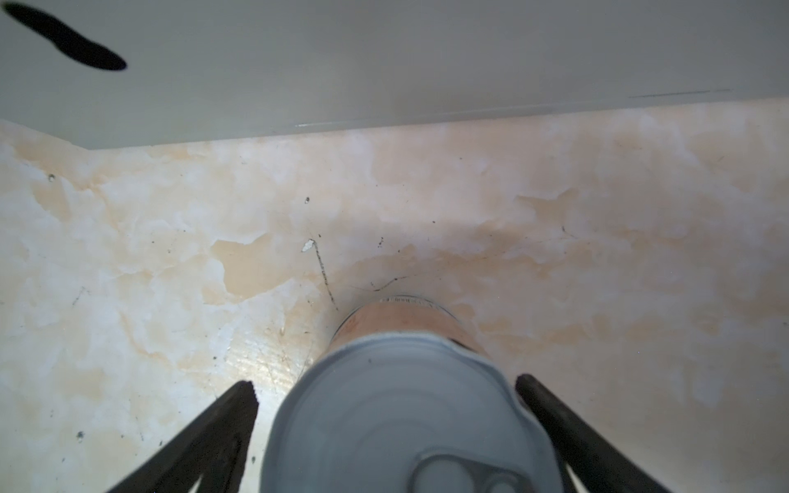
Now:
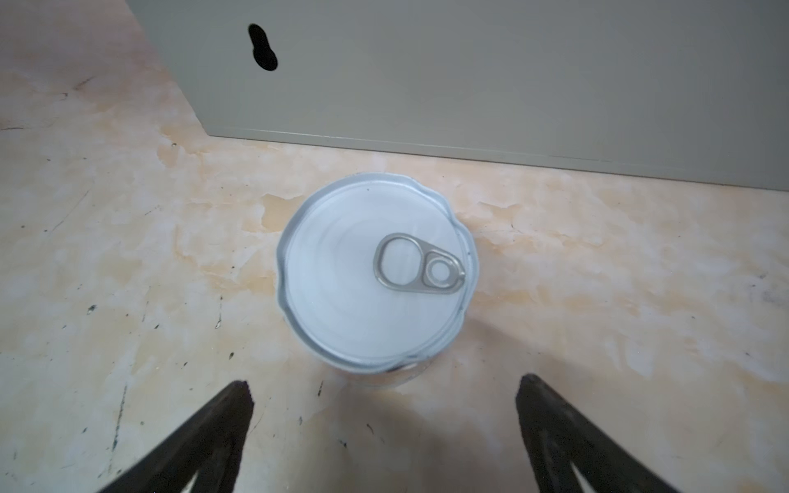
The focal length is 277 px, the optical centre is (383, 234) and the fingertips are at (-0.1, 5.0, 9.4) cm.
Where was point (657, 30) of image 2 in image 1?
out of view
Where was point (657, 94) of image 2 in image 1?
out of view
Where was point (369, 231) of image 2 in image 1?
[387, 449]
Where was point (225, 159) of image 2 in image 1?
[136, 189]
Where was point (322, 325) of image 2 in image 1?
out of view
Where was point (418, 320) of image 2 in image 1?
out of view
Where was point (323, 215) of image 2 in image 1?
[310, 427]
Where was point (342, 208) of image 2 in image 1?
[338, 407]
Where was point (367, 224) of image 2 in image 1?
[383, 435]
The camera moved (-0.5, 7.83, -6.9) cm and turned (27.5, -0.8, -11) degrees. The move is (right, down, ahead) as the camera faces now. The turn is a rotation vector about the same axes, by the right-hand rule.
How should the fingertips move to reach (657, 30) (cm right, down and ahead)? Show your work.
Same point in image 1: out of view, so can't triangulate
Depth ≈ 13.4 cm
Right of the camera ≈ 13.4 cm
Down from the camera ≈ -9.2 cm
Offset = (right, down, depth) − fingertips = (13.4, -9.2, 13.4) − (-0.1, 5.0, 9.4) = (13.5, -14.2, 4.0) cm
Between the fingers? no
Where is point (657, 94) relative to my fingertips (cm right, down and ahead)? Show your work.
Same point in image 1: out of view, so can't triangulate
Depth ≈ 15.6 cm
Right of the camera ≈ 15.5 cm
Down from the camera ≈ -7.3 cm
Offset = (right, down, depth) − fingertips = (15.5, -7.3, 15.6) − (-0.1, 5.0, 9.4) = (15.6, -12.3, 6.2) cm
Between the fingers? no
